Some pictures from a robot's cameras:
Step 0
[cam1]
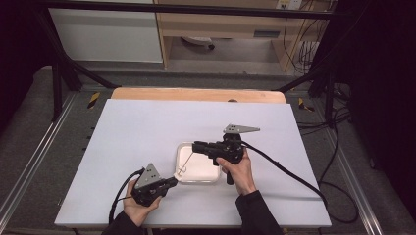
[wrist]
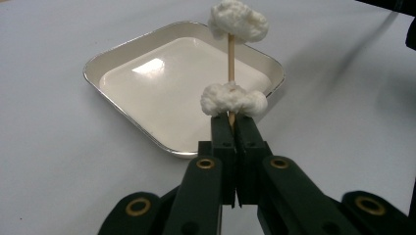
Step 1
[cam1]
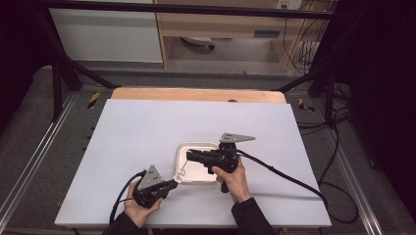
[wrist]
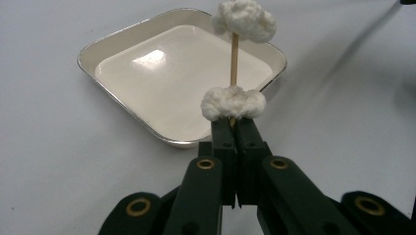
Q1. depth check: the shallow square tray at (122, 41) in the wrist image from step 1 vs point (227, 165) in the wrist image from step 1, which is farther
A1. the shallow square tray at (122, 41) in the wrist image from step 1

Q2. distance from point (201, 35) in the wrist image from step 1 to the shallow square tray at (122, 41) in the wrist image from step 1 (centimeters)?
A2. about 8.8 cm

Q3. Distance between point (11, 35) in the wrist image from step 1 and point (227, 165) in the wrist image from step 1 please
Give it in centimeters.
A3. about 28.6 cm

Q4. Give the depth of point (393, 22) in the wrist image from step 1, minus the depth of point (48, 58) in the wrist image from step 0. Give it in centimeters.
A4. 8.0 cm

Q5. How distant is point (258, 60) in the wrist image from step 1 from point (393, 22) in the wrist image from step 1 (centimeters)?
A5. about 24.3 cm

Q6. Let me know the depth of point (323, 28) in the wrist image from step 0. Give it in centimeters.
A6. about 31.9 cm

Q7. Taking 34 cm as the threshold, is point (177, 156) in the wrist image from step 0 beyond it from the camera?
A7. no

